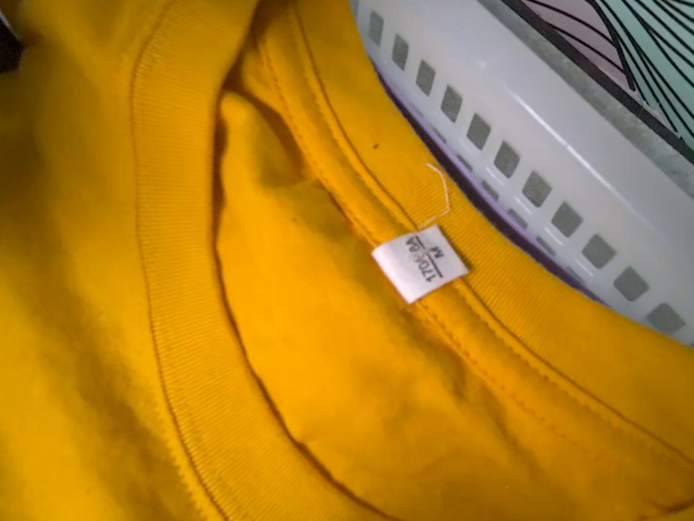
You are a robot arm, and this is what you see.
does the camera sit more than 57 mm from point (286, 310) yes
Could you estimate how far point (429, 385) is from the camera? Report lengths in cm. Roughly 11.9 cm from the viewpoint.
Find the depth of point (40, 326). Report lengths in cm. 13.1 cm from the camera.
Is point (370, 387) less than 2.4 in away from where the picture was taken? no
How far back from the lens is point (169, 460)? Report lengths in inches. The depth is 4.8 in.
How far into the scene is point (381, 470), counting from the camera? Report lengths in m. 0.119 m.
